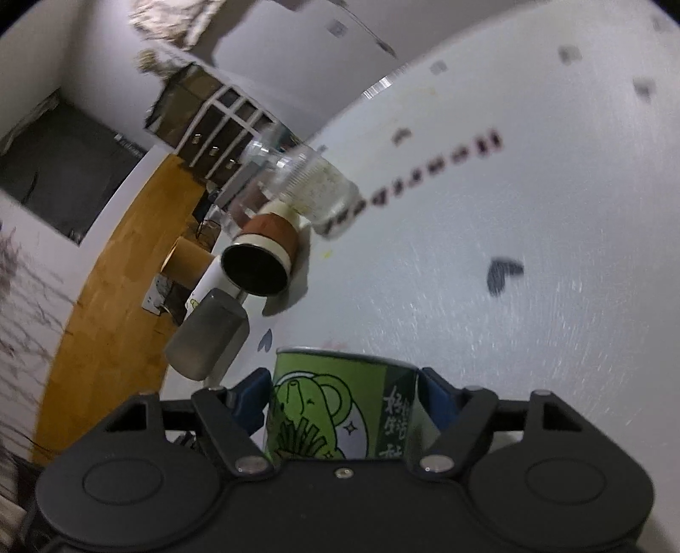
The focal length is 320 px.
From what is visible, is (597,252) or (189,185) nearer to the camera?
(597,252)

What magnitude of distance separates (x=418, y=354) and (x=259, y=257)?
8.19 inches

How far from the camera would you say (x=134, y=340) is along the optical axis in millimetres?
1037

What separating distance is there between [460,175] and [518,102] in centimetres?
10.2

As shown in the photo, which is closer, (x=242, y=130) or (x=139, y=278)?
(x=242, y=130)

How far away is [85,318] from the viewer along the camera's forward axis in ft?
2.974

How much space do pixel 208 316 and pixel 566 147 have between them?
403mm

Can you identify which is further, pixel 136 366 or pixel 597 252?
pixel 136 366

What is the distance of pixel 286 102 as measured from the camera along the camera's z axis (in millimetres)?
1093

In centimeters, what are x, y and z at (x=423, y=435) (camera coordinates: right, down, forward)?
(3.9, 7.2, 14.8)

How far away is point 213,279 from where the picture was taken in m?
0.421

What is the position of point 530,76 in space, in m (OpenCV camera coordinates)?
(0.182, -0.217, 0.218)

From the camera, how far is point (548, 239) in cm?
15.4

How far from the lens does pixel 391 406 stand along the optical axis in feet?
0.371

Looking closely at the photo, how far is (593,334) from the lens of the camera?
114 mm

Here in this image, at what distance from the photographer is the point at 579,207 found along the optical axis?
144mm

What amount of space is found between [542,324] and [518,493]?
118 mm

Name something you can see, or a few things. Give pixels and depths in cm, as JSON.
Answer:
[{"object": "green cup", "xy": [340, 412], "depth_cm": 10.8}]
